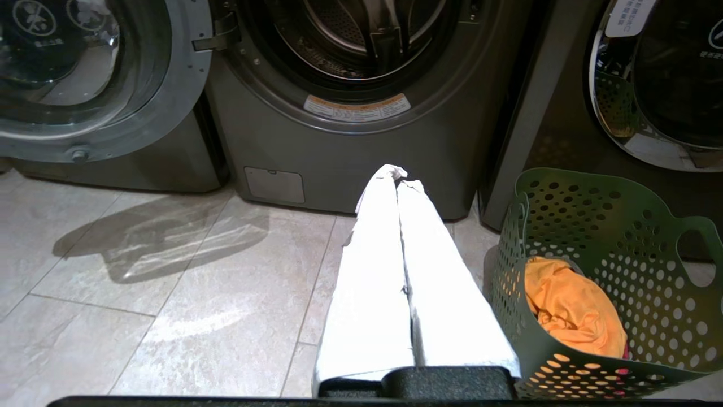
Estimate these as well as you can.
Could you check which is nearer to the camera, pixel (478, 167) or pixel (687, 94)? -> pixel (687, 94)
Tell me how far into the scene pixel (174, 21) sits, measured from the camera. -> 64.2 cm
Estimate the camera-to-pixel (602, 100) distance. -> 67.7 cm
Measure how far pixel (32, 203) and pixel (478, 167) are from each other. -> 125.8 cm
